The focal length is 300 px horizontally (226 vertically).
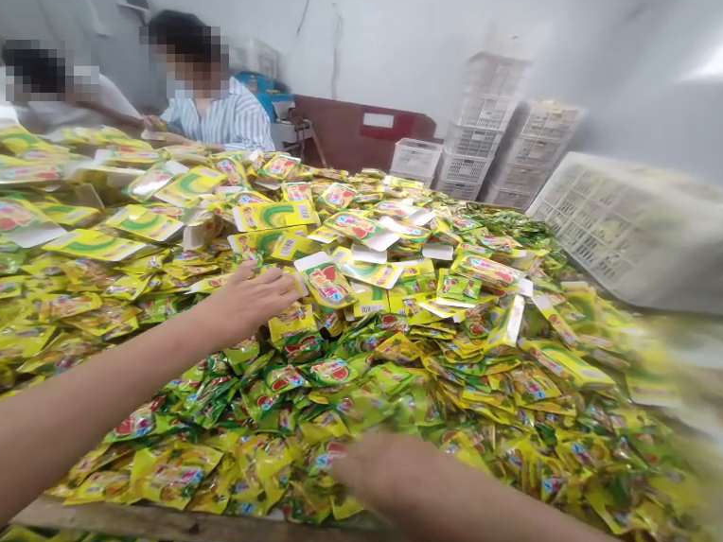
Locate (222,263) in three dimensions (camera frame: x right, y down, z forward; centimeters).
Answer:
(-23.7, -2.1, 56.1)

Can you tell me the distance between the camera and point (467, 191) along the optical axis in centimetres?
270.4

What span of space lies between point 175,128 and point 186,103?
19.0cm

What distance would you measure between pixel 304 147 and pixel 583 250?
3499 mm

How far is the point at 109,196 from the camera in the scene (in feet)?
2.182

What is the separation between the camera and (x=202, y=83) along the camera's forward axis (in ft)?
3.185

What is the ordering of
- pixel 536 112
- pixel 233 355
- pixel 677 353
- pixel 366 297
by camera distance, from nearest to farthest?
1. pixel 233 355
2. pixel 366 297
3. pixel 677 353
4. pixel 536 112

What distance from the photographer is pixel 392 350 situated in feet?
1.413

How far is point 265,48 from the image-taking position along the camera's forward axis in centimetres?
239.6

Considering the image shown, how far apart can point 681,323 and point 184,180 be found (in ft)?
3.873

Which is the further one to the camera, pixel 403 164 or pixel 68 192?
pixel 403 164

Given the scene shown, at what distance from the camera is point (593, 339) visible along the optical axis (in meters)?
0.442

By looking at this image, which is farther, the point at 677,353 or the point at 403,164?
the point at 403,164

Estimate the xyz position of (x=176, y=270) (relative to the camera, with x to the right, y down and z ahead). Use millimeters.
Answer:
(-289, -6, 522)

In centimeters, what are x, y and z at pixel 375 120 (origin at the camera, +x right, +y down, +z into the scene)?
(15.1, -209.7, 289.9)

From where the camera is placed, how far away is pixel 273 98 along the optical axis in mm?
2766

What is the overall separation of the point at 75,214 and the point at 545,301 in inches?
32.00

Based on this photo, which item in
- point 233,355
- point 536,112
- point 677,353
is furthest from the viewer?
point 536,112

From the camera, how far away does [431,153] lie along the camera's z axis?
8.626 feet

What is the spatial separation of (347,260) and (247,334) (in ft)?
0.693

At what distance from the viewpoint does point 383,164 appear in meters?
3.658

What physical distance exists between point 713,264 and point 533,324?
1.549ft
